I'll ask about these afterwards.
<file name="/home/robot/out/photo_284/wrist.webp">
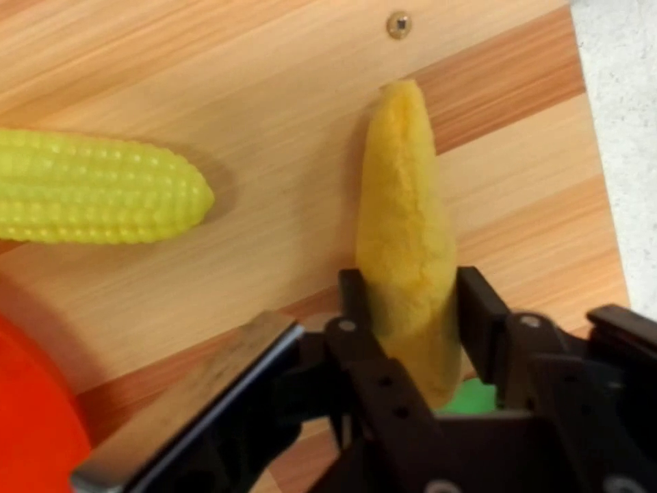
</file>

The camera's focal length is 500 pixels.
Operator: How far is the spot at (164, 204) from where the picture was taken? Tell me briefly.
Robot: Roughly 14.3 cm.
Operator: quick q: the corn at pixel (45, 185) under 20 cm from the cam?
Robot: Yes.
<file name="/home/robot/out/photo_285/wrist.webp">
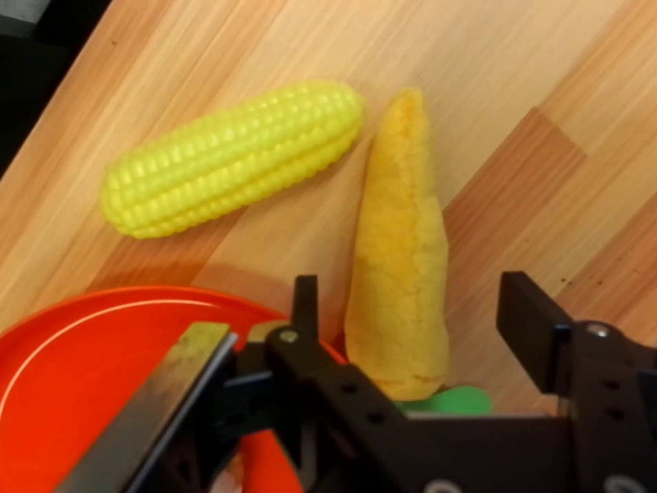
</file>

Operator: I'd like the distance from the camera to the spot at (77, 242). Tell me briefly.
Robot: Close to 19.2 cm.
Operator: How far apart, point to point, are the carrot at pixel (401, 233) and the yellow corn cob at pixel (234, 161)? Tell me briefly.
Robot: Approximately 5.7 cm.
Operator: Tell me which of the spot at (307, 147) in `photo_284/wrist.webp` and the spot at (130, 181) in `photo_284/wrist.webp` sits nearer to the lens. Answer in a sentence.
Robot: It looks like the spot at (130, 181) in `photo_284/wrist.webp` is nearer.
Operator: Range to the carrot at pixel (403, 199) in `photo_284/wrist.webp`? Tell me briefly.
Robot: 14.9 cm.
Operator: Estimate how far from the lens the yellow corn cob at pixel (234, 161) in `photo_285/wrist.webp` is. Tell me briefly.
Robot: Roughly 15.4 cm from the viewpoint.
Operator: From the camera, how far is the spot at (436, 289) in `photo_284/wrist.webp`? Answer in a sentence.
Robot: The spot at (436, 289) in `photo_284/wrist.webp` sits about 15.3 cm away.
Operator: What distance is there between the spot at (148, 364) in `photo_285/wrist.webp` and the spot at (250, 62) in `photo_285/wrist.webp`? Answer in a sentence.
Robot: It's about 12.3 cm.
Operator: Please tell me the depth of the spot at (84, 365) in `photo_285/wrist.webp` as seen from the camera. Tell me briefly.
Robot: Approximately 20.1 cm.
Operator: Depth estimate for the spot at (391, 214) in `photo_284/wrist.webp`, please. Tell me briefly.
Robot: Close to 15.2 cm.
